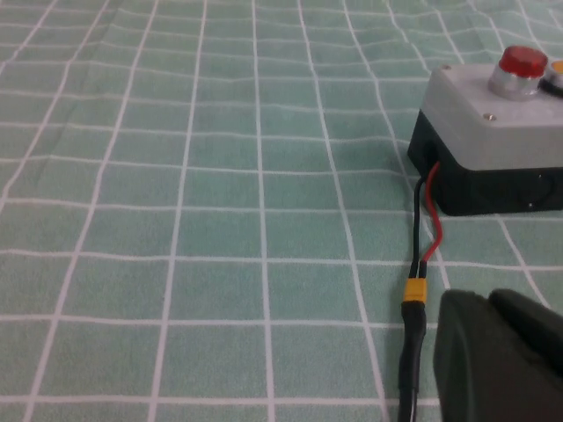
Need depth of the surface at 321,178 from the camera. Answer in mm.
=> 338 mm
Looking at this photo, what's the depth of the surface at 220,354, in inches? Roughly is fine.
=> 9 in
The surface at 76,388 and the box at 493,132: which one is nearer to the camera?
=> the surface at 76,388
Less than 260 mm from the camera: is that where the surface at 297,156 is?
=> no
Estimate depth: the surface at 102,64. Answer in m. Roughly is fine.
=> 0.42 m
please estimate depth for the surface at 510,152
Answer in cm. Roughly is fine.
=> 29 cm
